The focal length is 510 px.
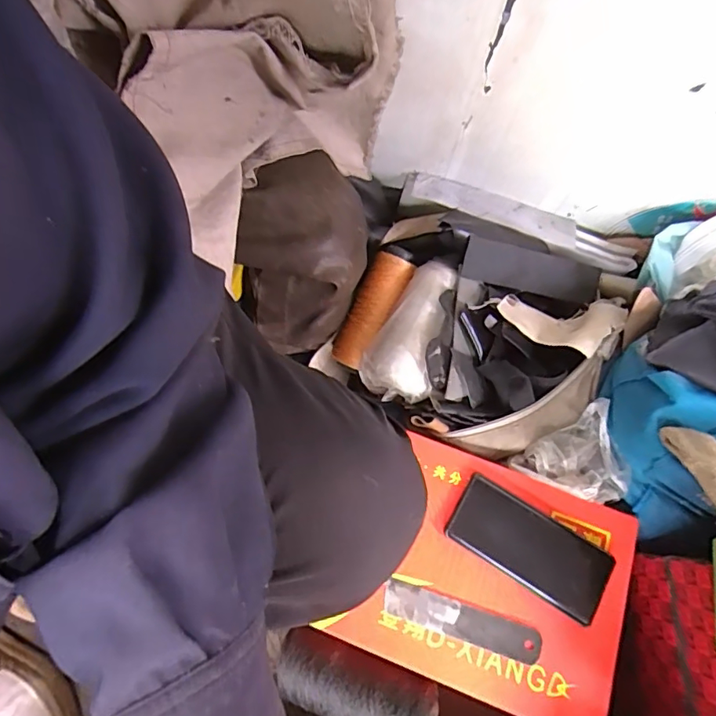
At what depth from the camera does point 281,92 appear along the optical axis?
1.867 feet

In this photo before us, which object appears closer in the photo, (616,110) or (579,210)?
(616,110)

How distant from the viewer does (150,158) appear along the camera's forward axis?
236mm

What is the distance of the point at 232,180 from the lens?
52.5cm

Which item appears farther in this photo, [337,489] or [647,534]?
[647,534]

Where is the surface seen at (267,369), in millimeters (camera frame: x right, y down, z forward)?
(-59, 7, 332)

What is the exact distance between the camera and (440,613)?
54.2cm

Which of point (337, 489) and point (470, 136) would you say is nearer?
point (337, 489)

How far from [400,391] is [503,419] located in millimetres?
119

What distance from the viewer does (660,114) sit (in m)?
0.486

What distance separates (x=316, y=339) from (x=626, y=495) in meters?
0.389

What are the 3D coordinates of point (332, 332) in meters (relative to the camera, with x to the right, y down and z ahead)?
(-0.033, -0.035, 0.666)

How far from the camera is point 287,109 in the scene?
57.6 centimetres

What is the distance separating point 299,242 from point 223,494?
367mm

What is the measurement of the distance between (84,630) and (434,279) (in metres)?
0.494

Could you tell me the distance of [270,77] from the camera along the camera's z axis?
1.786 ft

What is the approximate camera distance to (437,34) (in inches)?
19.29

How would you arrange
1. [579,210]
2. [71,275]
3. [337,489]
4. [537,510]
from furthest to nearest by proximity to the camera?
[579,210]
[537,510]
[337,489]
[71,275]

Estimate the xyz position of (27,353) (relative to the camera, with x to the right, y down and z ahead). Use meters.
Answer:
(-0.129, -0.002, 0.196)

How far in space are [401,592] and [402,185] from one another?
50.2 centimetres

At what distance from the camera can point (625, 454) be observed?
1.848 feet

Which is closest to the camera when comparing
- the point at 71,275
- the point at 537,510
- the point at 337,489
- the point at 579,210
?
the point at 71,275

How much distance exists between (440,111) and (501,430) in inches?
14.75
